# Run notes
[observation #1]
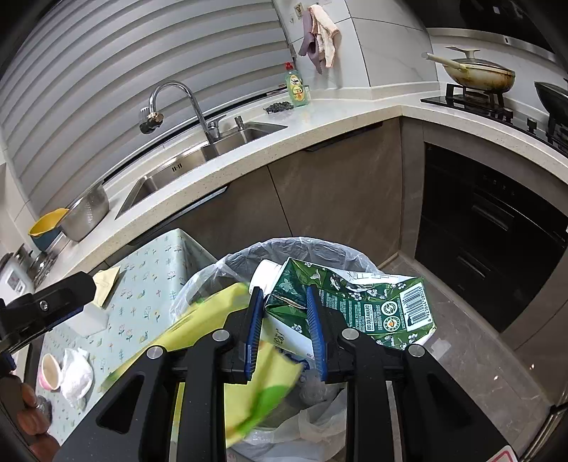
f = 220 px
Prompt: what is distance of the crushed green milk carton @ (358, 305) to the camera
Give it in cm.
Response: 12.8 cm

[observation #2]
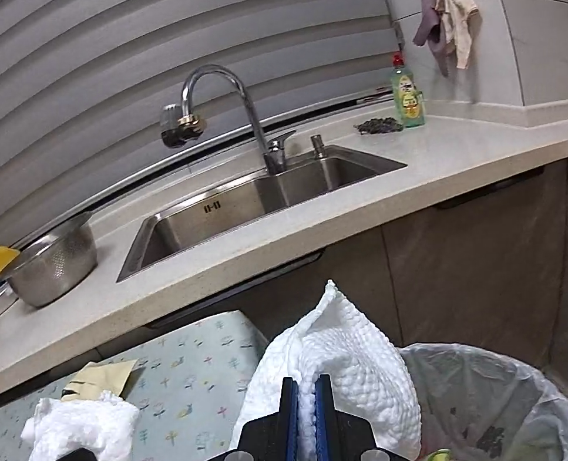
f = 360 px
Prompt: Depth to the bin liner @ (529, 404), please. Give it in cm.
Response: 24.6 cm

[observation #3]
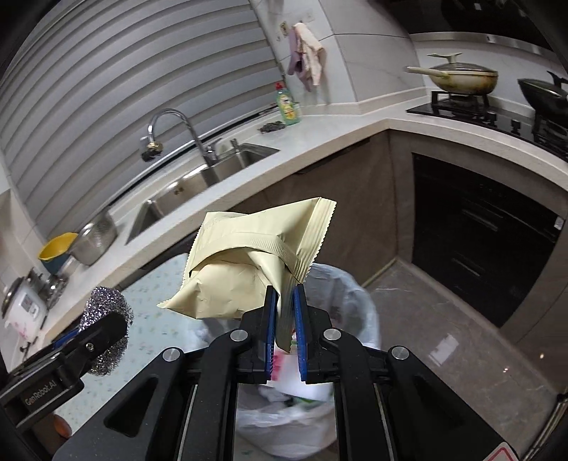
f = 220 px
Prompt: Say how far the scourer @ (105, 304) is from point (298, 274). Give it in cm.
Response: 13.8 cm

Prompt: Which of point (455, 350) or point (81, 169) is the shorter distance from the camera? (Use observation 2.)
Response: Point (455, 350)

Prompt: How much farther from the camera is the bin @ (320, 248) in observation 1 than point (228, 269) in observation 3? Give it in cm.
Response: 15.3 cm

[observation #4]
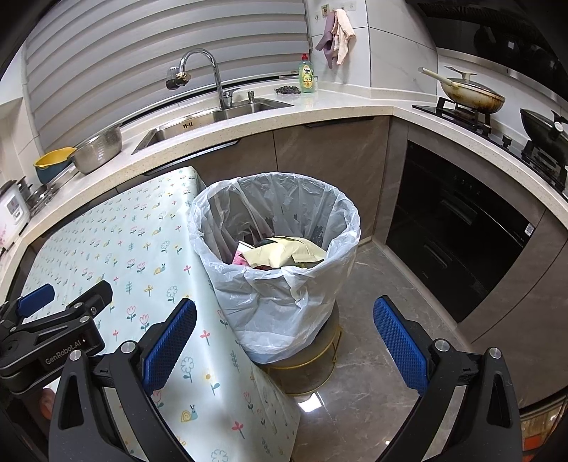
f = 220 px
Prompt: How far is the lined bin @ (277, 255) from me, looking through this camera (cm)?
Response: 35.4 cm

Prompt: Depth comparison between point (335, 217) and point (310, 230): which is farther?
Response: Point (310, 230)

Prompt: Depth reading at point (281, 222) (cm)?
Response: 48.3 cm

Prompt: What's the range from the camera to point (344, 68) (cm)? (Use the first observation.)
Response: 67.2 cm

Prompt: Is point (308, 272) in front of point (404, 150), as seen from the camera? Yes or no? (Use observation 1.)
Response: Yes

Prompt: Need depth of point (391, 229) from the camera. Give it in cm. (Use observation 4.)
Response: 103.3 cm

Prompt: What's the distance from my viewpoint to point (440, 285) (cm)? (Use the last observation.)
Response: 80.3 cm

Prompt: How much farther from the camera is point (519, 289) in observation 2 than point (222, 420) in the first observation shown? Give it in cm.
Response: 66.9 cm

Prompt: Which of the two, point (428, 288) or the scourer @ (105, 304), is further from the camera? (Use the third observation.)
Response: Point (428, 288)

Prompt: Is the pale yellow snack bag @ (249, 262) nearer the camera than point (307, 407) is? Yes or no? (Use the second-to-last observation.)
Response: Yes

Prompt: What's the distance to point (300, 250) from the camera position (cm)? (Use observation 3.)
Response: 13.6 cm

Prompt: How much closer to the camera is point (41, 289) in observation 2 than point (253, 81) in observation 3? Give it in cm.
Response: 28.7 cm

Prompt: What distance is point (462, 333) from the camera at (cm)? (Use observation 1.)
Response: 66.3 cm

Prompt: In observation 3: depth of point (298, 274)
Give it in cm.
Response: 13.1 cm

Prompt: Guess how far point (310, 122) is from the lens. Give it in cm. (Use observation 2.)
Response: 109.4 cm

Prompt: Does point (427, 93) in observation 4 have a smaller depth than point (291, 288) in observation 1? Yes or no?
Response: No

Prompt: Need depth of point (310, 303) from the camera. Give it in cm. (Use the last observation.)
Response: 26.2 cm

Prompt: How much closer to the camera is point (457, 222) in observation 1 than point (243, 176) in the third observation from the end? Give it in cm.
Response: 41.5 cm

